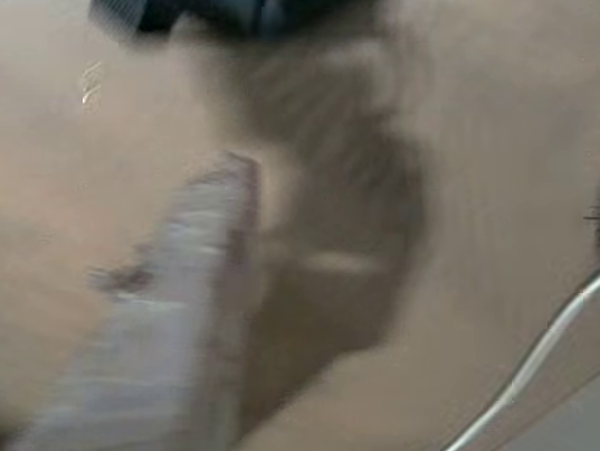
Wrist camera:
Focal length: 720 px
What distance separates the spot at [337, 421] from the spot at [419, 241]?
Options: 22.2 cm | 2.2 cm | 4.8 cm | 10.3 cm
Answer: 22.2 cm
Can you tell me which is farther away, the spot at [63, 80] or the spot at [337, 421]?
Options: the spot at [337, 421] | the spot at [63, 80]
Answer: the spot at [337, 421]
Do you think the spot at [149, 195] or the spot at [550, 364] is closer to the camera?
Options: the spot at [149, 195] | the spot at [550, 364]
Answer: the spot at [149, 195]
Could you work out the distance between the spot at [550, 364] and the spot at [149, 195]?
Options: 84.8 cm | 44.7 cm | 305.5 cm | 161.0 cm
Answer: 44.7 cm
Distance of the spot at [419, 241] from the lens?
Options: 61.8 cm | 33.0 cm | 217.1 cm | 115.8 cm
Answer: 61.8 cm
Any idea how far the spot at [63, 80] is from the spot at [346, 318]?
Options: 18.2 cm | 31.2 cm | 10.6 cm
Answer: 31.2 cm
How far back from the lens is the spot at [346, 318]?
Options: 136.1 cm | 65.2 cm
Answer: 65.2 cm
